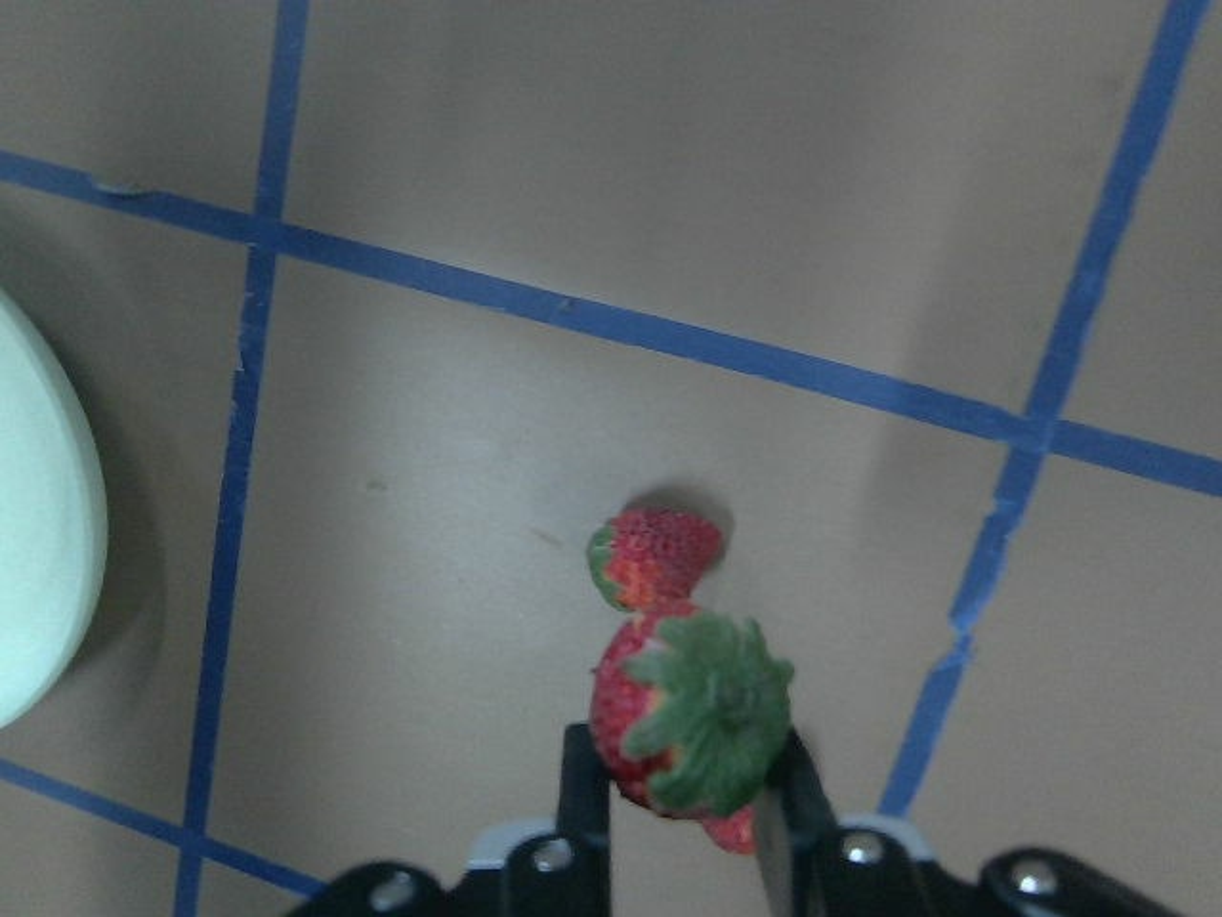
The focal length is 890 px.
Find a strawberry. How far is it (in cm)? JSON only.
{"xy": [652, 554], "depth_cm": 24.9}
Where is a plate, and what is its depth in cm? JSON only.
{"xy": [52, 497], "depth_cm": 30.8}
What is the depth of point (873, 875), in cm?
10.8
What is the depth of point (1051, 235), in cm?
23.4
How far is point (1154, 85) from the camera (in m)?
0.222
